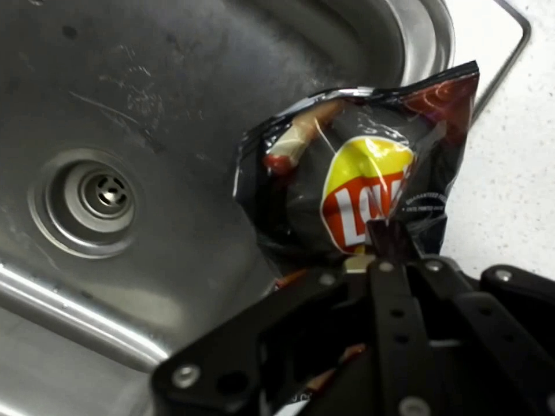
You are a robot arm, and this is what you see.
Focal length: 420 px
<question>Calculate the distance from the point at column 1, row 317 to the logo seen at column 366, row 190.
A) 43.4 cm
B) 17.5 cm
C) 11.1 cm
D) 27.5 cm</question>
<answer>A</answer>
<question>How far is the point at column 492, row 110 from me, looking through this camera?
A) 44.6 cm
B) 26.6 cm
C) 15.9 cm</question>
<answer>B</answer>
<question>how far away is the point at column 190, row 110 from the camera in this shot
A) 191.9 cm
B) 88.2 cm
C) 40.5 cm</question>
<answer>C</answer>
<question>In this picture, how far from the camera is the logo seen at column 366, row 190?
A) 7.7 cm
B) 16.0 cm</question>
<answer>B</answer>
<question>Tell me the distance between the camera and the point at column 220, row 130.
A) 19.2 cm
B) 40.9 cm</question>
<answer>B</answer>
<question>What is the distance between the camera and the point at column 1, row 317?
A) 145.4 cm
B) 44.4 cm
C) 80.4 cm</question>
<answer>B</answer>
